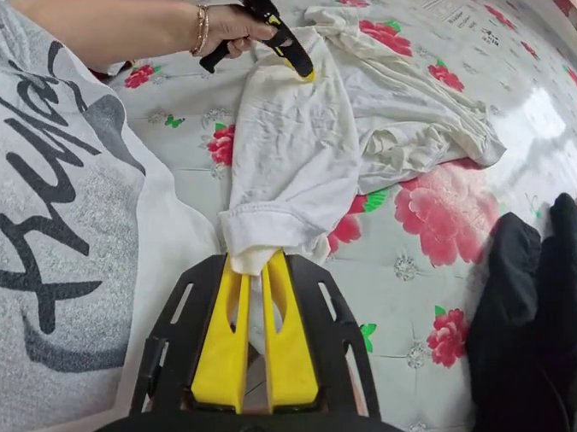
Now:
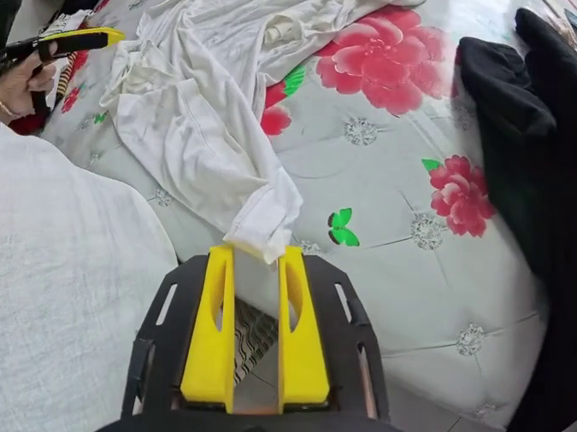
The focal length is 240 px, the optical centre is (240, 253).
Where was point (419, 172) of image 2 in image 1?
[429, 313]
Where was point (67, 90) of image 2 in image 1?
[137, 64]
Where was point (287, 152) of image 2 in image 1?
[347, 261]
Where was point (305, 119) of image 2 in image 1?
[371, 239]
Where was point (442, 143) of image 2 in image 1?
[453, 297]
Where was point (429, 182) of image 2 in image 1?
[433, 322]
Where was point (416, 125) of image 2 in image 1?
[443, 277]
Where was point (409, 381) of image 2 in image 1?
out of view
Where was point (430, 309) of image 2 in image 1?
[398, 405]
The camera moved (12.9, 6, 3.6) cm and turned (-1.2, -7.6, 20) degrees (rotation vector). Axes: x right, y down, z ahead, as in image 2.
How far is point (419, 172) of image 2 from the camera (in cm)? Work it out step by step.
Match in image 1: (429, 313)
Lens distortion: too large to triangulate
Depth: about 19.6 cm
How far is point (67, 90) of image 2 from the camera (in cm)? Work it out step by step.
Match in image 1: (137, 64)
Lens distortion: too large to triangulate
Depth: about 48.1 cm
